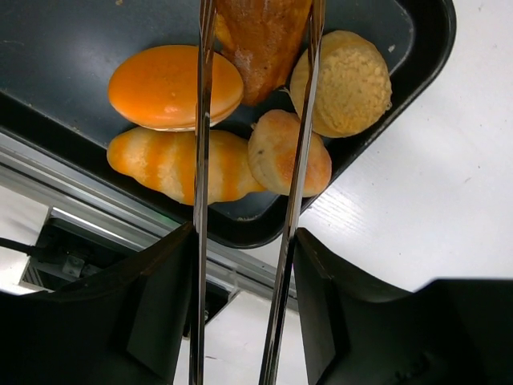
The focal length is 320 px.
Is 5 centimeters more than the distance from the fingertips to the bread at column 273, row 142?
Answer: Nope.
